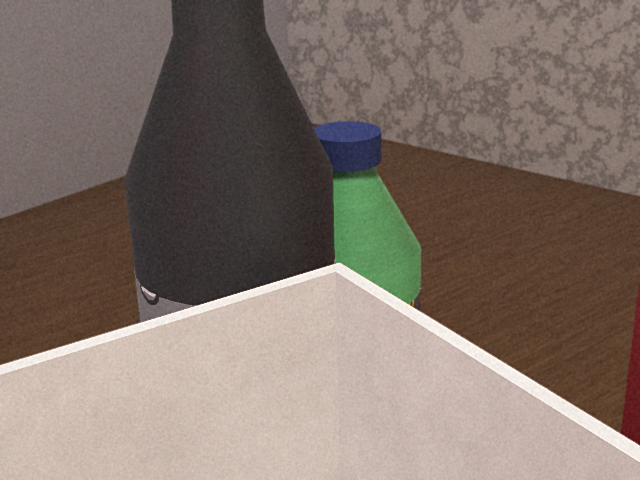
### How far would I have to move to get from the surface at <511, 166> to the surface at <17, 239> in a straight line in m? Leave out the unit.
1.8

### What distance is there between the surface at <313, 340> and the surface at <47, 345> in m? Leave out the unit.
2.2

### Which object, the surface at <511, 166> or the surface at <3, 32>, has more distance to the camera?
surface at <511, 166>

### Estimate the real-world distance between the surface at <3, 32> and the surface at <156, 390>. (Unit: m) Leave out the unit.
3.0

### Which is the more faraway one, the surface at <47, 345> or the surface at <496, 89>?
surface at <496, 89>

